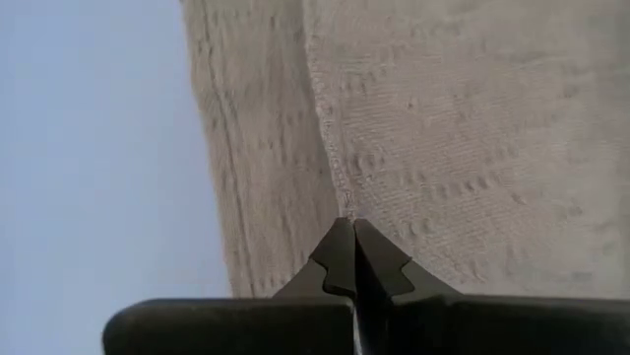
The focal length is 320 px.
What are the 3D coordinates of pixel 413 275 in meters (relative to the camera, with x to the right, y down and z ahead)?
(0.020, 0.020, 0.067)

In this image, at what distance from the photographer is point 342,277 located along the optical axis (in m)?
0.07

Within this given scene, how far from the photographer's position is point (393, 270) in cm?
6.9

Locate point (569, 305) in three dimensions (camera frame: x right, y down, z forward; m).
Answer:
(0.028, 0.014, 0.035)

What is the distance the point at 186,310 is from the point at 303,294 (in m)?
0.03

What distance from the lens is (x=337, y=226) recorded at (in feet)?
0.32

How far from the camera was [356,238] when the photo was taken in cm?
8.8

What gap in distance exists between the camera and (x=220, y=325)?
3.5cm

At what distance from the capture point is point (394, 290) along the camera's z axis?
6.1 centimetres

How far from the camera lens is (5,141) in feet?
0.59

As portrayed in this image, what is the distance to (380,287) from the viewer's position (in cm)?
6.5

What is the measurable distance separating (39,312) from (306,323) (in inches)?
8.65

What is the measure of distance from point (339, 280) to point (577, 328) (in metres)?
0.04

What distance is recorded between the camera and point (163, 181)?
16.9 centimetres

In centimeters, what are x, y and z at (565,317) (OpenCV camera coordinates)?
(2.7, 1.5, 3.4)
